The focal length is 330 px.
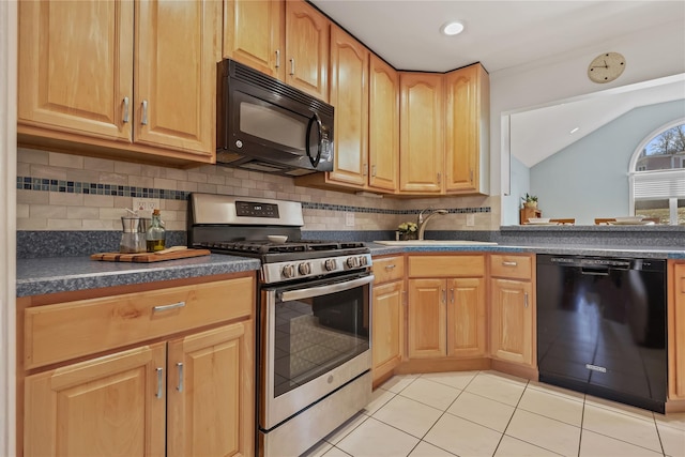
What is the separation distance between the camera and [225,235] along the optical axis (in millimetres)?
1808

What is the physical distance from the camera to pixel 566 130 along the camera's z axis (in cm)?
570

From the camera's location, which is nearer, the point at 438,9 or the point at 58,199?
the point at 58,199

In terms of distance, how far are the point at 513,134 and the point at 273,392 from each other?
4.97 meters

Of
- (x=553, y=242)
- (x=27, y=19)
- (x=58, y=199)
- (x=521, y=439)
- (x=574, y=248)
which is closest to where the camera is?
(x=27, y=19)

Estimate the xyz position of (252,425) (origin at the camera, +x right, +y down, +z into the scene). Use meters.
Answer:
(-0.35, 0.77, 1.31)

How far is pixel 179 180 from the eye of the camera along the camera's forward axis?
1.71 m

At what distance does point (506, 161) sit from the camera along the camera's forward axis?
288 centimetres

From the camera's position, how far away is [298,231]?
2.23 meters

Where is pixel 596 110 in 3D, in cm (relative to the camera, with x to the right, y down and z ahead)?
(399, -185, 525)

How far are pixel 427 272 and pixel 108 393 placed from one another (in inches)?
72.2

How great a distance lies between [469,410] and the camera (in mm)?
1836

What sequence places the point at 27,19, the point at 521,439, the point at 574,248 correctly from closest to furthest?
the point at 27,19 → the point at 521,439 → the point at 574,248

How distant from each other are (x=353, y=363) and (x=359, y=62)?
2.00m

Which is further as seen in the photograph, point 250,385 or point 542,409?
point 542,409

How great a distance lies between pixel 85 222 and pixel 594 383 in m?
2.79

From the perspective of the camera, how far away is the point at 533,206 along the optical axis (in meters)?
4.11

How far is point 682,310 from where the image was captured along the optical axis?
1755 mm

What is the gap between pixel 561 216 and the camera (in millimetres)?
6859

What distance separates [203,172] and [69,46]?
76 cm

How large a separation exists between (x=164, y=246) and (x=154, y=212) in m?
0.15

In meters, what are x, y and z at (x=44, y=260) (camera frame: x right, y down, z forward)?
(-1.08, 0.12, 1.21)

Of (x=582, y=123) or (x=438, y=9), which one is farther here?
(x=582, y=123)
